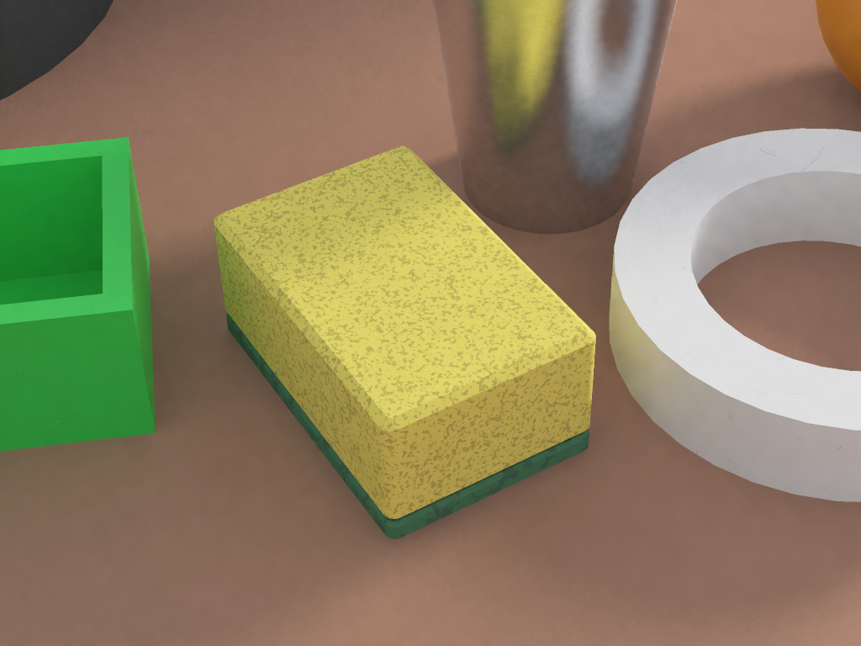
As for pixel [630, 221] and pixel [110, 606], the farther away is pixel [630, 221].
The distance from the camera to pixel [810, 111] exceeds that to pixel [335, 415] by 12 cm.
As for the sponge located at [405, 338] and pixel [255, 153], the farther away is pixel [255, 153].
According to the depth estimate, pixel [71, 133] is 50 cm from the camera.
